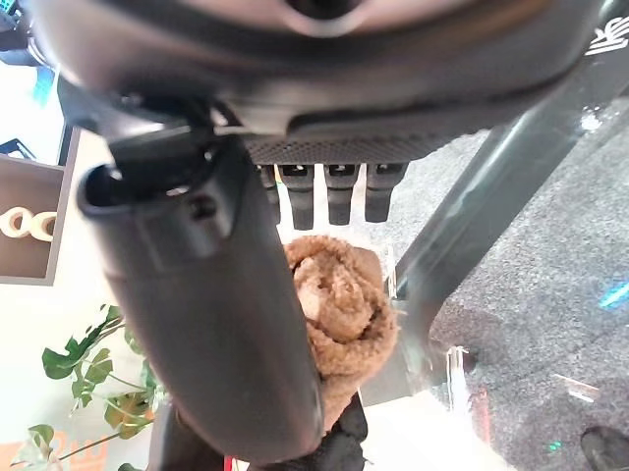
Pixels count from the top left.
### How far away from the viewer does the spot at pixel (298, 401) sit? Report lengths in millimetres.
~89 millimetres

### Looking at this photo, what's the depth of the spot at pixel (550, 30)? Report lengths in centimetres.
~4.6 centimetres

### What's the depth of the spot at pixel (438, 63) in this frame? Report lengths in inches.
~1.9 inches

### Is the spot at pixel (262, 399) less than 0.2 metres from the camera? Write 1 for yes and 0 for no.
1

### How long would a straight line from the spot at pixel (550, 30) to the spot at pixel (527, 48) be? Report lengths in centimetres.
~0.4 centimetres

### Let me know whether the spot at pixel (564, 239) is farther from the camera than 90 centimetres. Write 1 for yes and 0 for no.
0

